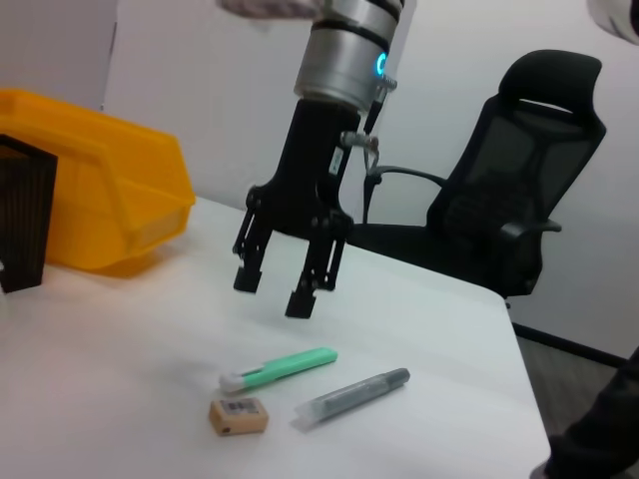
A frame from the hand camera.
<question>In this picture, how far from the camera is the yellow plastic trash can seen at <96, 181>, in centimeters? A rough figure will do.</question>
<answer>~51 centimeters</answer>
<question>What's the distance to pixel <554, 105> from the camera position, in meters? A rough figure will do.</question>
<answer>~2.16 meters</answer>
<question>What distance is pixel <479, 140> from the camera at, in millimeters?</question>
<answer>~2337 millimeters</answer>
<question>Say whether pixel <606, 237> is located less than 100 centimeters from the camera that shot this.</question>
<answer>No</answer>
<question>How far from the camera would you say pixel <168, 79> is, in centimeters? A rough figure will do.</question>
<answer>~88 centimeters</answer>
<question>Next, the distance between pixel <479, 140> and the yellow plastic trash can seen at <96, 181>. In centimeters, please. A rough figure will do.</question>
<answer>~203 centimeters</answer>
